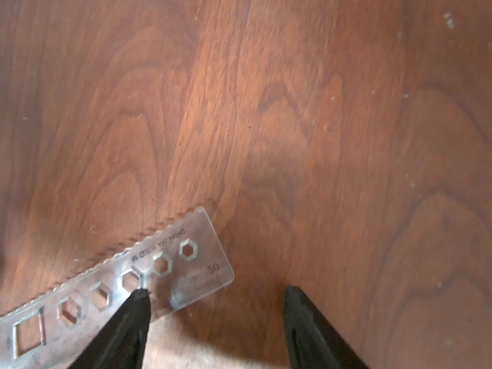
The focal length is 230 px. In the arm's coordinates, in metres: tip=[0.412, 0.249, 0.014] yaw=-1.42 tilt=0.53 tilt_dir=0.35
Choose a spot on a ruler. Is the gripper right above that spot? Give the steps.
Ruler: pixel (177, 264)
Spot straight below the gripper: (222, 298)
Offset right in the picture ≈ -0.020 m
Offset up in the picture ≈ 0.013 m
Picture right, in the arm's axes = (cos(yaw), sin(yaw)) = (cos(-1.42), sin(-1.42)) = (0.150, -0.989)
Picture up, in the arm's axes = (-sin(yaw), cos(yaw)) = (0.989, 0.150)
Move = offset right * picture right + offset up * picture up = -0.020 * (0.150, -0.989) + 0.013 * (0.989, 0.150) = (0.010, 0.022) m
New position = tip + move = (0.412, 0.249) + (0.010, 0.022) = (0.422, 0.271) m
Length of the move = sqrt(0.010^2 + 0.022^2) = 0.024 m
Lined up (within 0.02 m)? 0.024 >= 0.02, so no
